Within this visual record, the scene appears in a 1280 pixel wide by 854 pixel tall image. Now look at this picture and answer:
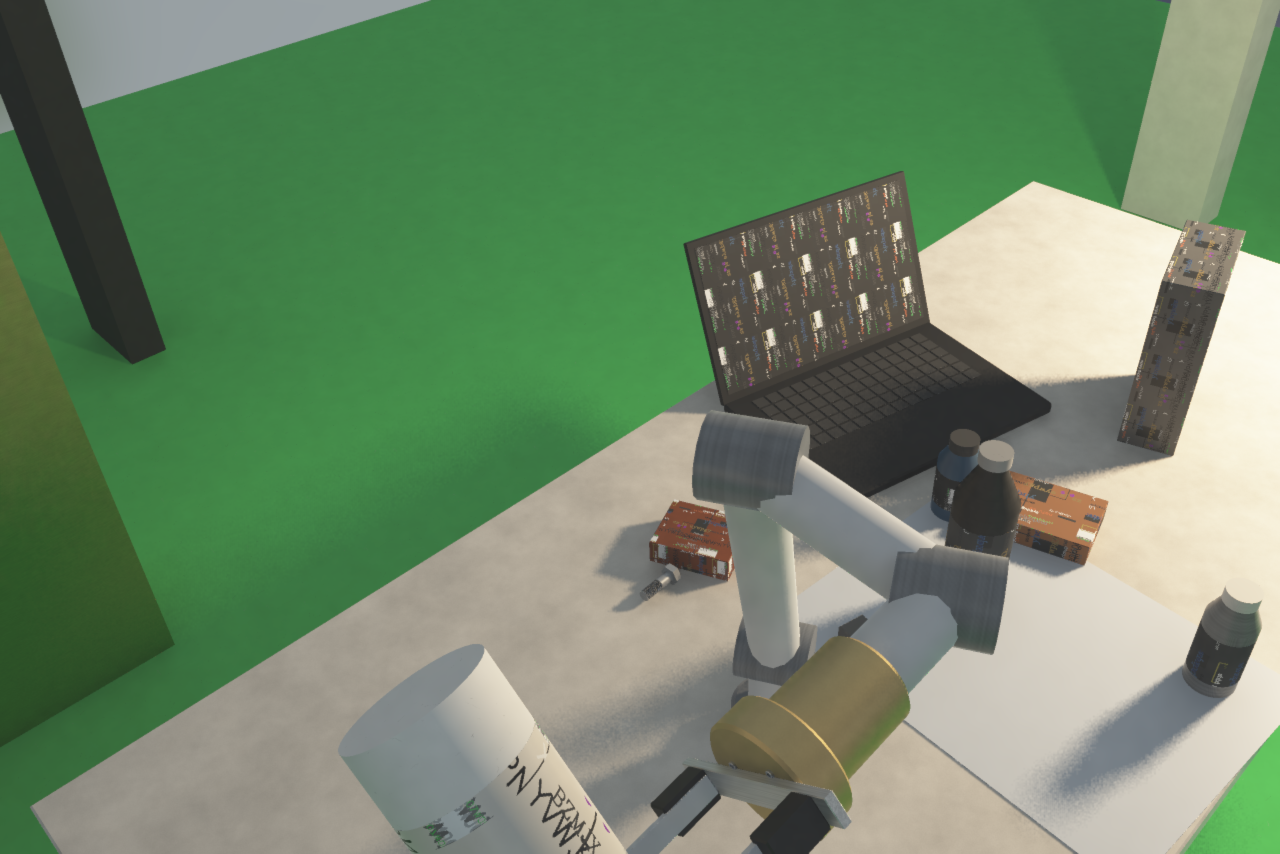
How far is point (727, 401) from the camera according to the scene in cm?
138.7

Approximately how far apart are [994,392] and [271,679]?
871 millimetres

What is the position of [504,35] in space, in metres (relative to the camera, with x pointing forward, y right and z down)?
(5.136, -0.601, -1.736)

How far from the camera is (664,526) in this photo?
3.935ft

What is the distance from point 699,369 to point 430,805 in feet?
8.596

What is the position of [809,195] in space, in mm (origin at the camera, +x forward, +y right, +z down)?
(3827, 560, -765)

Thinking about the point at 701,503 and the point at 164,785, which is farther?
the point at 701,503

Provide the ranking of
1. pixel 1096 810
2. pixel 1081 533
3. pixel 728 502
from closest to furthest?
pixel 728 502 → pixel 1096 810 → pixel 1081 533

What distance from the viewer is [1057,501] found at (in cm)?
120.8

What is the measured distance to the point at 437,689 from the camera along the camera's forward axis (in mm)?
498

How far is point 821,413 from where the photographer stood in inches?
53.75

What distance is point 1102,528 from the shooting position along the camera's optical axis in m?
1.213

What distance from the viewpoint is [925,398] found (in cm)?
137.9

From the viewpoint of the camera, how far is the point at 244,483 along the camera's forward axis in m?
2.766

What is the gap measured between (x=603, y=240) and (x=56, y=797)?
281.7cm

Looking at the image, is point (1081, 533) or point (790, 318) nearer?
point (1081, 533)

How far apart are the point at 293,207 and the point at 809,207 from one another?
288.7cm

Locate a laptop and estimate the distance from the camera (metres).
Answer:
[845,337], 1.452 metres
